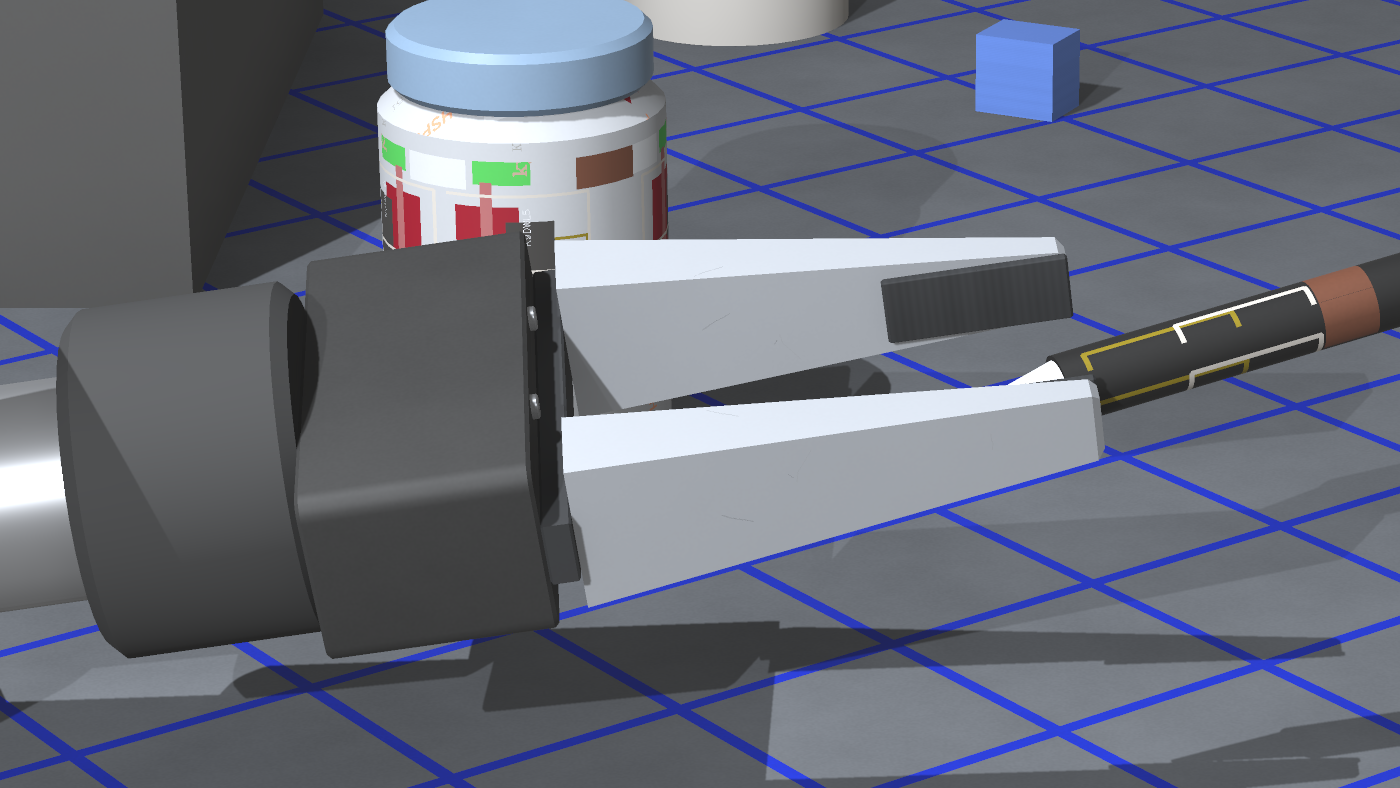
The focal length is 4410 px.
Pixel column 563, row 598 appears at a camera distance of 1.00 metres.
The depth of the block at column 1027, row 70 is 1.34 metres.
The nearer to the camera, of pixel column 844, row 325 and pixel column 846, row 375, is pixel column 844, row 325.
Pixel column 611, row 310 lies at roughly 0.91 metres from the camera.
In this image, the depth of pixel column 187, row 462 is roughly 0.86 metres.
